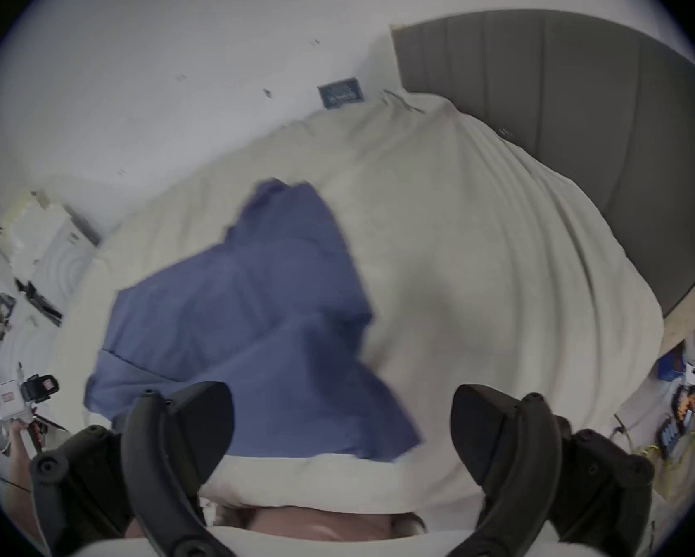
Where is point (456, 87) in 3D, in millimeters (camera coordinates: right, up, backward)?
(275, 476, -414)

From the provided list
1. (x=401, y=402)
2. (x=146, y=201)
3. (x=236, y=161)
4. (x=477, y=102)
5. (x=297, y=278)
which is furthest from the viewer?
(x=146, y=201)

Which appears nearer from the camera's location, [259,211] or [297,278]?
[297,278]

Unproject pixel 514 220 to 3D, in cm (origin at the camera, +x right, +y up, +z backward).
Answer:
(21.6, 7.4, -24.7)

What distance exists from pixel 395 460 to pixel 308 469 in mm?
84

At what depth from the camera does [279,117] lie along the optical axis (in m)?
0.89

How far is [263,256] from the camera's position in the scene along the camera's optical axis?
33.0cm

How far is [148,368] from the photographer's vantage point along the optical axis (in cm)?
28.5

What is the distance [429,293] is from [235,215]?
429 mm

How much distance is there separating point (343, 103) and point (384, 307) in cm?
104.9

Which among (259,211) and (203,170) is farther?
(203,170)

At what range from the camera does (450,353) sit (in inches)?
7.87

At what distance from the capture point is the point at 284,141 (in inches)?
27.28

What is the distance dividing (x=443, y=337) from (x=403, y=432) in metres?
0.10

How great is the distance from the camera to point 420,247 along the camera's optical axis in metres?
0.28

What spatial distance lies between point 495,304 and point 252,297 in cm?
29.4

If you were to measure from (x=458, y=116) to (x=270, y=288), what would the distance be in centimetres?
54.1

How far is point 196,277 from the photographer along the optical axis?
1.165ft

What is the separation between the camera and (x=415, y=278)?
26.0 centimetres

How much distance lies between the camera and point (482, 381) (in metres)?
0.17

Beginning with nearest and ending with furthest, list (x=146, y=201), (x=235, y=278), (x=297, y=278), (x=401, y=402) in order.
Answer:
(x=401, y=402) < (x=297, y=278) < (x=235, y=278) < (x=146, y=201)

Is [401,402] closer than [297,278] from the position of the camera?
Yes

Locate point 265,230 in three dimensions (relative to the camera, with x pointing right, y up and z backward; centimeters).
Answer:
(-13.6, 8.0, -36.9)
